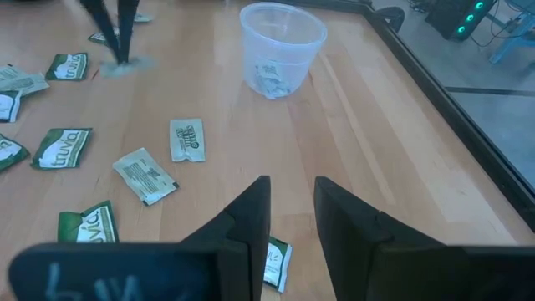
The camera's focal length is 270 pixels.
[request] how far is the green-and-white sachet located at [58, 155] in front of gripper along the direction its pointing
Tell me briefly.
[reply] About 135 millimetres, forward only.
[request] Align with the green-and-white sachet located at [58, 155]: left or right? Tell me briefly.
[reply] Left, as far as I can tell.
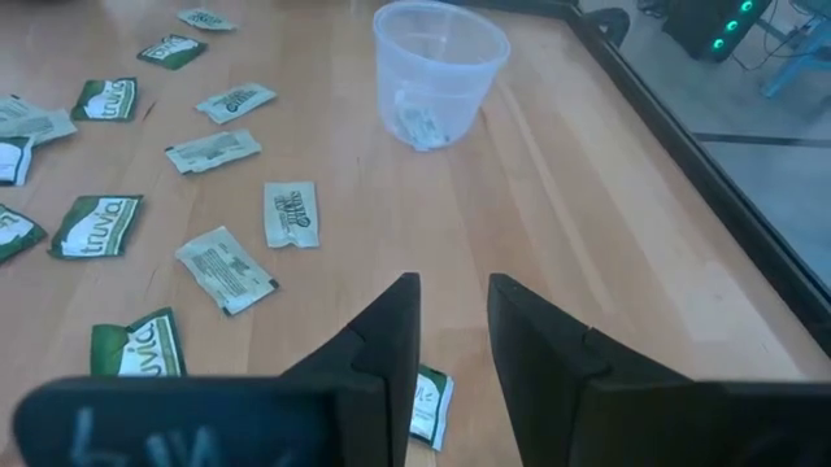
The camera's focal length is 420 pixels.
[request] how far is the green-and-white sachet located at [99, 219] in front of gripper along the direction its pointing
Tell me briefly.
[reply] About 147 millimetres, forward only.
[request] Align with the green-and-white sachet located at [99, 219]: left or right? Tell me briefly.
[reply] Left, as far as I can tell.
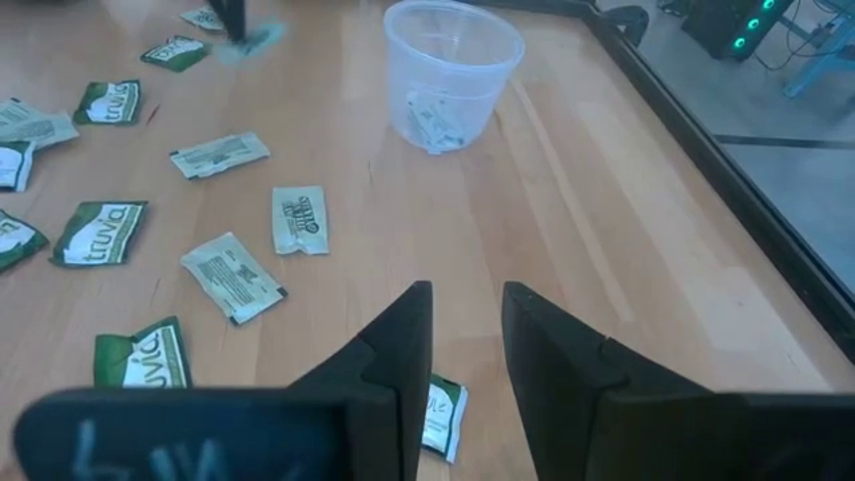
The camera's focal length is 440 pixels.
[request] how far is the green-and-white sachet located at [102, 227] in front of gripper along the direction its pointing
Tell me briefly.
[reply] About 147 millimetres, forward only.
[request] Align with the green-and-white sachet located at [102, 227]: left or right? Tell me briefly.
[reply] Left, as far as I can tell.
